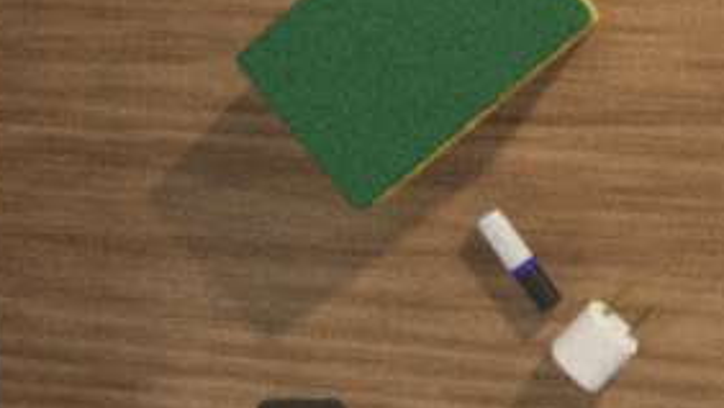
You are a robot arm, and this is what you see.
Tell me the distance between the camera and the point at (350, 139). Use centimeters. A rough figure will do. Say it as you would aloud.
thirty-six centimetres
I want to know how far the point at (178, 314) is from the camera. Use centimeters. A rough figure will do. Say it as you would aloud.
forty-three centimetres
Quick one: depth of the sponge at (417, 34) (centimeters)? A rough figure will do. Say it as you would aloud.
thirty-five centimetres
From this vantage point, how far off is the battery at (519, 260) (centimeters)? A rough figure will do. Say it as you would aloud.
thirty-eight centimetres
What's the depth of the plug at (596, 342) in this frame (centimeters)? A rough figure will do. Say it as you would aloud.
thirty-six centimetres
